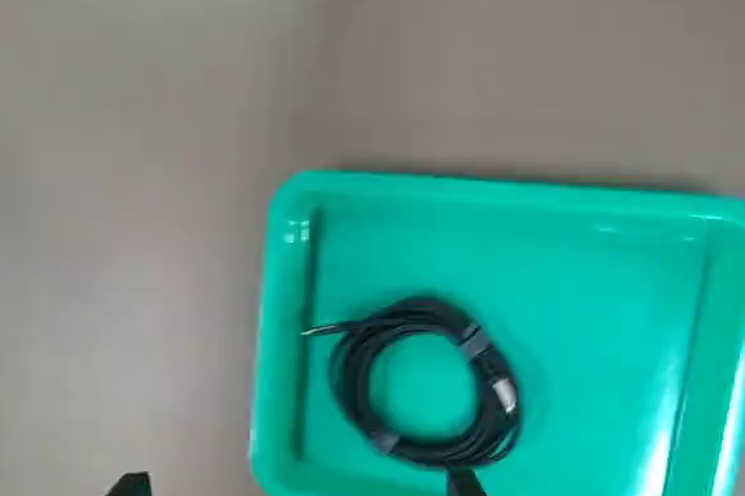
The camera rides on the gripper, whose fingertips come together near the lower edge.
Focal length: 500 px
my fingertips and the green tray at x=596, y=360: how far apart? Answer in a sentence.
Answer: The gap is 28.4 centimetres.
